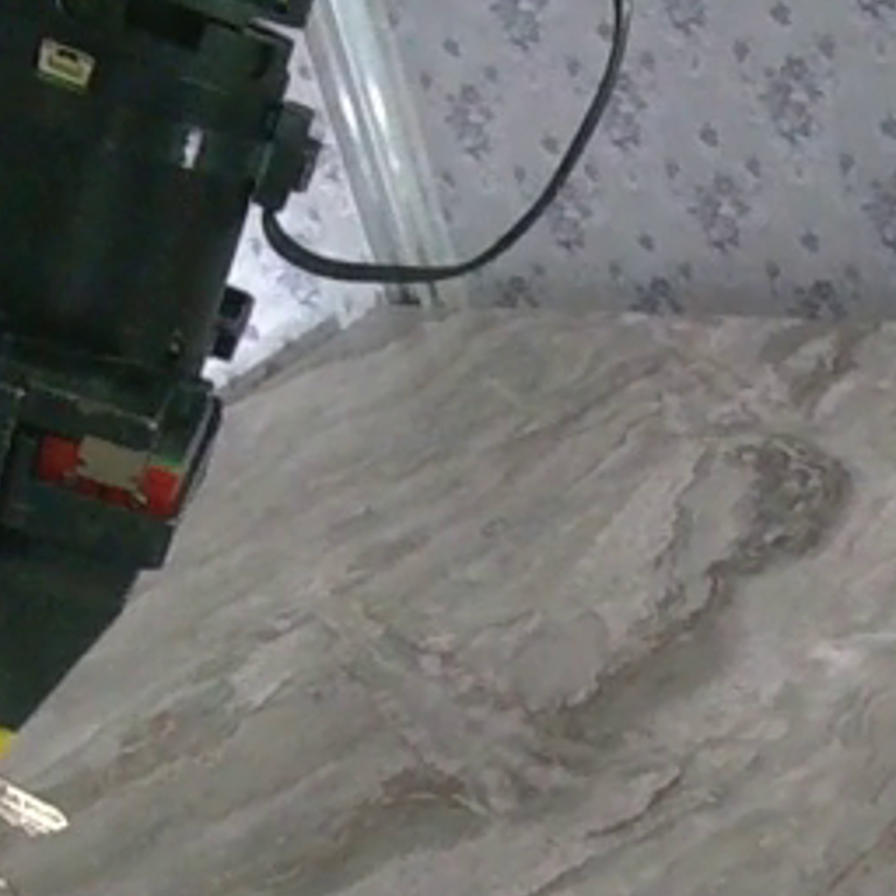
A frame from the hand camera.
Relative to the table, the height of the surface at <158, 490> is 21.1 centimetres.
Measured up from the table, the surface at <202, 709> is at 0.0 centimetres.
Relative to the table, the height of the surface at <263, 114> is 25.2 centimetres.
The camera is 29.3 centimetres above the table.
